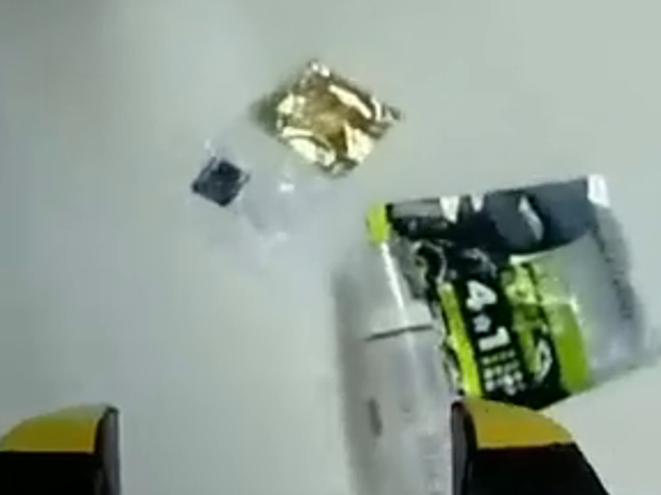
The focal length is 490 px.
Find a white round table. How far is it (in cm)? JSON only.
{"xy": [65, 171], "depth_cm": 23.6}
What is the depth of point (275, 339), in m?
0.202
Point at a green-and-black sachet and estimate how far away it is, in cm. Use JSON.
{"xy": [533, 295], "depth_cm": 21.9}
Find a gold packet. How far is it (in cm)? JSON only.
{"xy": [330, 118], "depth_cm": 26.8}
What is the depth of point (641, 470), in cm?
17.2
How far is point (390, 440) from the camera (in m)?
0.163
